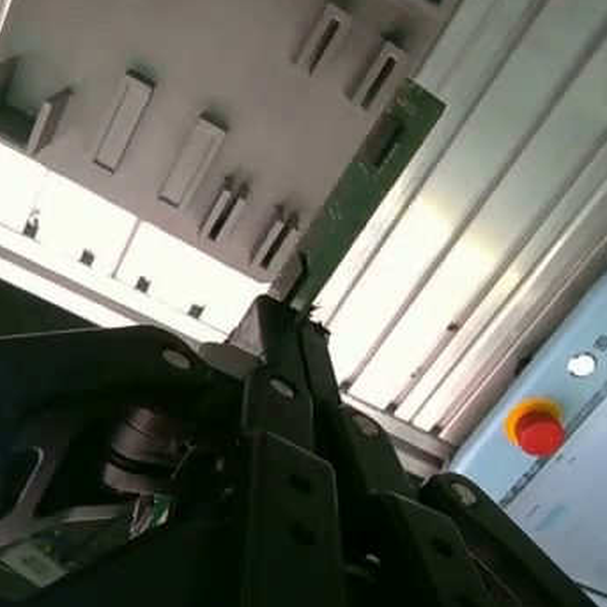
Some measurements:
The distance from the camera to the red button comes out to 18in.
